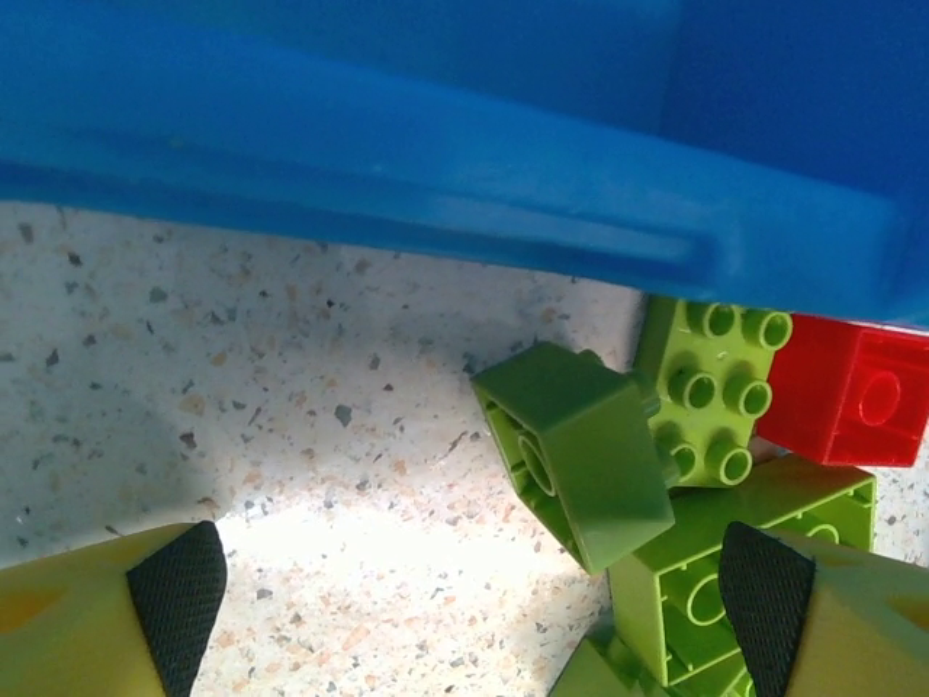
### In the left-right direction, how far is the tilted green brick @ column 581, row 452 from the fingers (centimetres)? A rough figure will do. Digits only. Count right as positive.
+2

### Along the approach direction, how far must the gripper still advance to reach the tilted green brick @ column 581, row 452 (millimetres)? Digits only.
8

